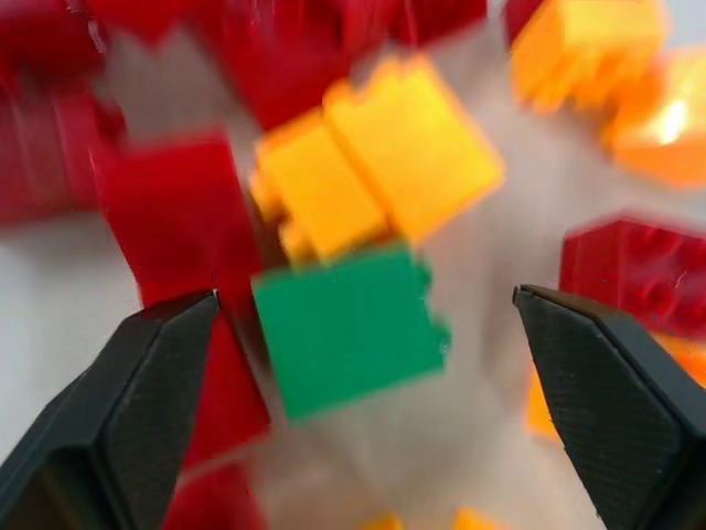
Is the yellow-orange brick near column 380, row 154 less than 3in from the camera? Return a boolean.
false
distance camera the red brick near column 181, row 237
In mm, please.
103mm
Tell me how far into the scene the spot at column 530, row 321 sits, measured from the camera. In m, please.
0.096m
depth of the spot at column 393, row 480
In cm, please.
11.2cm
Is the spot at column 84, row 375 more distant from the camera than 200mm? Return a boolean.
false
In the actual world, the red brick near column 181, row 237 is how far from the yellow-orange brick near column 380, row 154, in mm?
51mm
